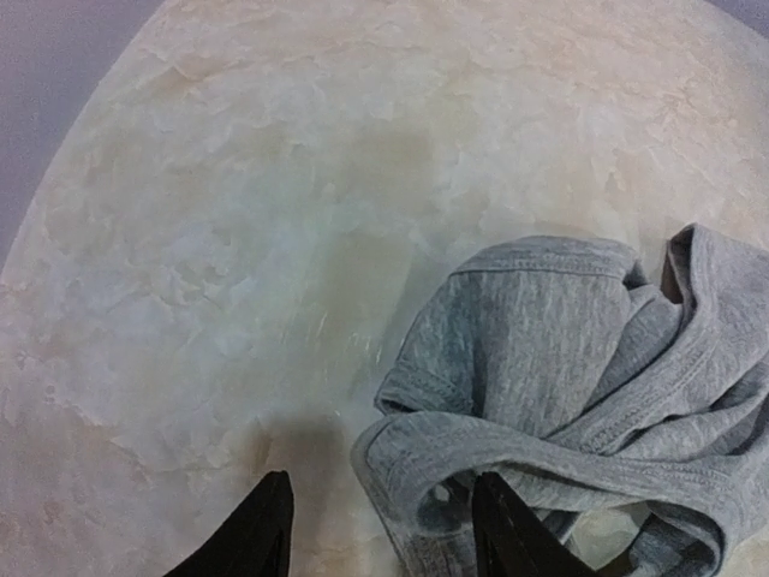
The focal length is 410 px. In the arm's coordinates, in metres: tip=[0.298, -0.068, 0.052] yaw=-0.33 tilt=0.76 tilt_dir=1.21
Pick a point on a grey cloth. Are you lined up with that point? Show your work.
Grey cloth: pixel (548, 369)
Going straight down, the gripper lands at: (381, 484)
Error right in the image ~ 0.053 m
Error up in the image ~ 0.033 m
Image right, in the arm's axes = (cos(yaw), sin(yaw)) = (cos(-0.33), sin(-0.33)) = (0.946, -0.324)
Image up, in the arm's axes = (-sin(yaw), cos(yaw)) = (0.324, 0.946)
Move = error right * image right + error up * image up = 0.053 * (0.946, -0.324) + 0.033 * (0.324, 0.946) = (0.061, 0.014) m
Goal = tip + move = (0.298, -0.068) + (0.061, 0.014) = (0.359, -0.054) m
Distance to move = sqrt(0.061**2 + 0.014**2) = 0.063 m
Lined up (within 0.02 m)? 0.063 >= 0.02, so no
